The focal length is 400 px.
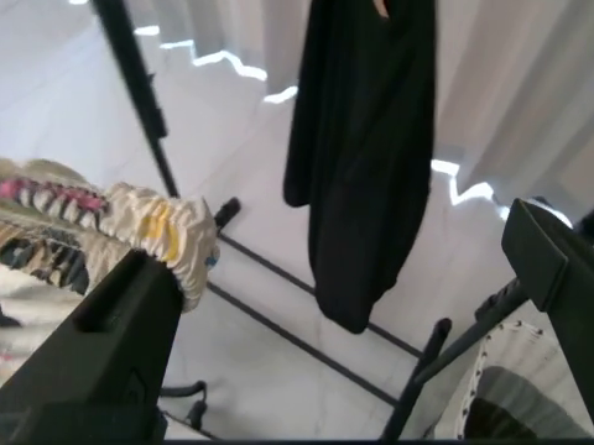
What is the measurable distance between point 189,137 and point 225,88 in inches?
10.64

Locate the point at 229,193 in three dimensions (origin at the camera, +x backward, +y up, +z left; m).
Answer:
(-1.323, 0.094, 0.216)

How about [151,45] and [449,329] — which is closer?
[449,329]

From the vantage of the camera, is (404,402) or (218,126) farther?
(218,126)

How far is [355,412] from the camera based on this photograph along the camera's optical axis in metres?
1.00

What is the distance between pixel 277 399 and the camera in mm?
1009

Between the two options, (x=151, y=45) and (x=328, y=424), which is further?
(x=151, y=45)

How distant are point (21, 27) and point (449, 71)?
1.70 metres

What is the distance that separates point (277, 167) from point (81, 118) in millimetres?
727

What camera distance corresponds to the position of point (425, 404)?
967 millimetres

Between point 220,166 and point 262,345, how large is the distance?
2.038 feet

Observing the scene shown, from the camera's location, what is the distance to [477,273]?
1.20 m

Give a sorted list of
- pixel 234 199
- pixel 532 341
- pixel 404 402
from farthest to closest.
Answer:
pixel 234 199, pixel 404 402, pixel 532 341

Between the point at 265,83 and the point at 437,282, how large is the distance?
98.4cm

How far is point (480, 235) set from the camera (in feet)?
4.12

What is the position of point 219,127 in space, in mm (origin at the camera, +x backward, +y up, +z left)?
(-1461, 339, 274)

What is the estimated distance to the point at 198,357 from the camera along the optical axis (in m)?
1.05

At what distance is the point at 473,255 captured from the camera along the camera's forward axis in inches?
48.37

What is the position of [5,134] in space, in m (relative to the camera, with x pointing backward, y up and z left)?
(-1.428, 0.301, 0.988)

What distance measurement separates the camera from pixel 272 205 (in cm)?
130.1

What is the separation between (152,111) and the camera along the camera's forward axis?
0.79m

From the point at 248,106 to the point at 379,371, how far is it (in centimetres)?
103.0

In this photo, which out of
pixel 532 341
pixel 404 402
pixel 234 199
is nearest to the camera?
pixel 532 341
